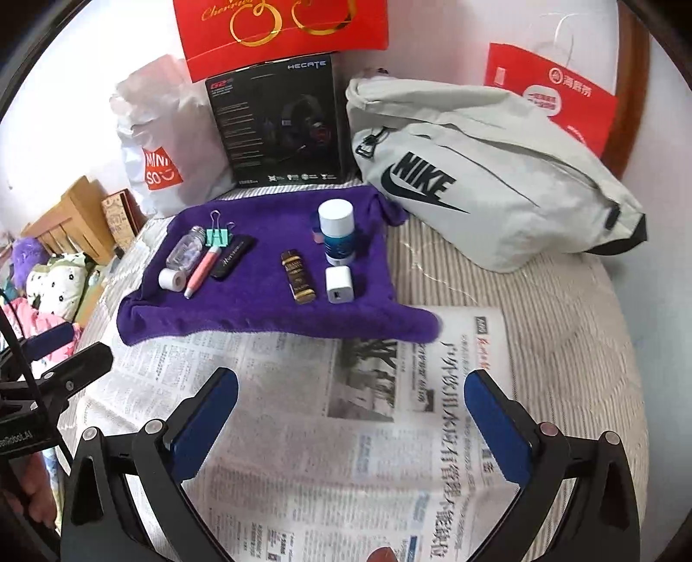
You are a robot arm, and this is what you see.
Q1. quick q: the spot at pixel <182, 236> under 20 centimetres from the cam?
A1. nope

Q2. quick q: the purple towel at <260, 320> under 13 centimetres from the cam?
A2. nope

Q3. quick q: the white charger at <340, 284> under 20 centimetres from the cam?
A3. nope

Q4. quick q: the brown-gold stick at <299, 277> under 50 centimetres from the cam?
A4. yep

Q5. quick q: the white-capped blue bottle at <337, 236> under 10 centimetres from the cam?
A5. nope

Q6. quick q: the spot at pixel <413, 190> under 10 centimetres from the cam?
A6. nope

